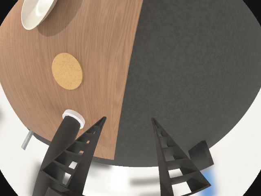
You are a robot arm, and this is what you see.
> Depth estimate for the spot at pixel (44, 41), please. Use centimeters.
13.1
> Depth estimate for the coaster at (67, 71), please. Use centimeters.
18.4
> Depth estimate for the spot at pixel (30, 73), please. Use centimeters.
17.9
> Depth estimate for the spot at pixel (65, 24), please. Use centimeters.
11.9
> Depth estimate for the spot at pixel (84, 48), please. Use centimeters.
15.9
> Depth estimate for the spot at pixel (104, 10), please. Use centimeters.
11.3
